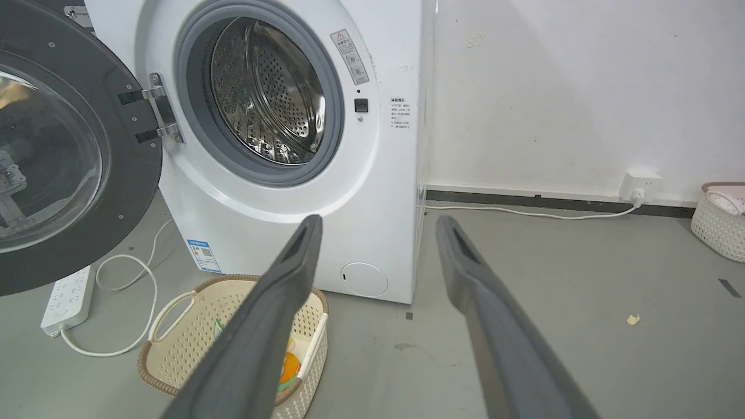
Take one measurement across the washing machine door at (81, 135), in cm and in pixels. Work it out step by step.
Real span ≈ 41.8 cm
Endpoints: (81, 26), (81, 269)
Span in pixels = 269 - 26 = 243 px
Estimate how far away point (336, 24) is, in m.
0.417
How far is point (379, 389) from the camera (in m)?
0.546
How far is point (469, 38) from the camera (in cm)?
82.2
